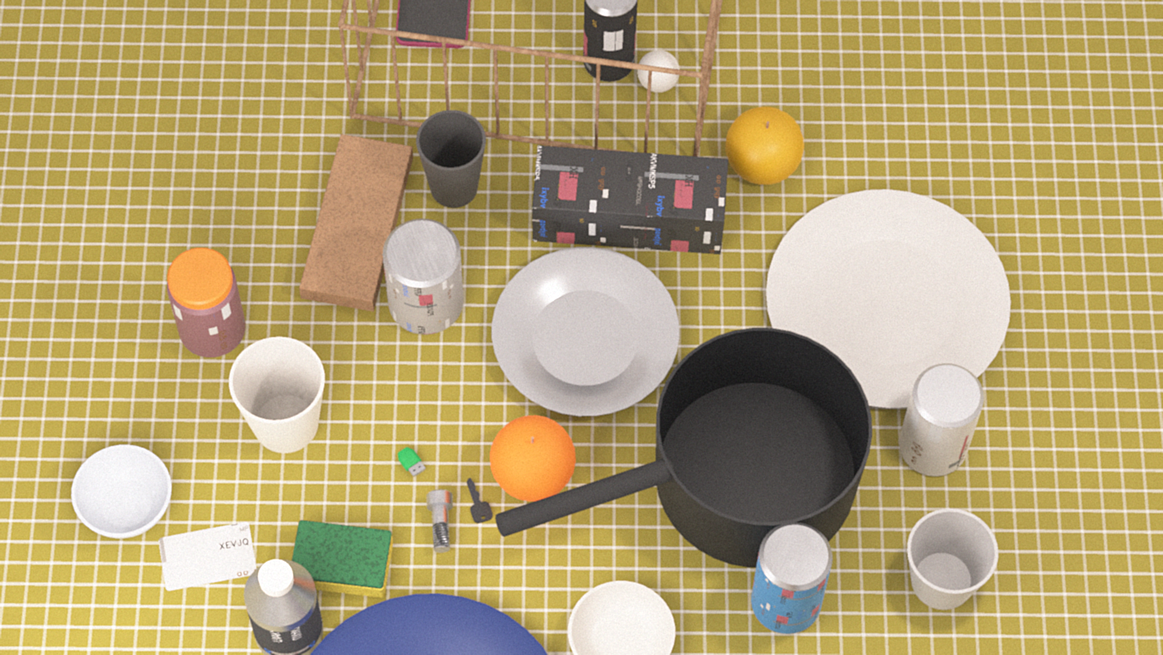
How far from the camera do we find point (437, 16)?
291.7 cm

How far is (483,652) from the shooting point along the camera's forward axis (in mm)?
2613

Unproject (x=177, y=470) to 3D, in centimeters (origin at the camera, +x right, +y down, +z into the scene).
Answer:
(-38.7, 13.6, 270.0)

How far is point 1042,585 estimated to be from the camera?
2.657 meters

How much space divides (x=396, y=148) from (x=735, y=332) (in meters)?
0.422

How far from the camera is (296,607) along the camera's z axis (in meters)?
2.523

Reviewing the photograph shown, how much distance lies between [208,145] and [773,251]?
582mm

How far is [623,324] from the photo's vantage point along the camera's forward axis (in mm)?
2768

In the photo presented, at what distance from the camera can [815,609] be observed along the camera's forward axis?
8.519 ft

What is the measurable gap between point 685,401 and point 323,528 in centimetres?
36.9

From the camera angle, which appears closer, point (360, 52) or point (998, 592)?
point (998, 592)

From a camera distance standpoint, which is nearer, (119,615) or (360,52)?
(119,615)

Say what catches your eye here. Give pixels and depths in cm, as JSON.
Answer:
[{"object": "ball", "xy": [659, 78], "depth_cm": 285.6}, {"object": "jar", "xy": [205, 302], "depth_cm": 264.8}]

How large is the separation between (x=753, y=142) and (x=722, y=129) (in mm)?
91

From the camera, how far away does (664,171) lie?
9.076 feet

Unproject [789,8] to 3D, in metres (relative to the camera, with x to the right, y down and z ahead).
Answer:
(0.217, -0.332, 2.935)

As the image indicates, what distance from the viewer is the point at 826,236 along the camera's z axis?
280.5cm
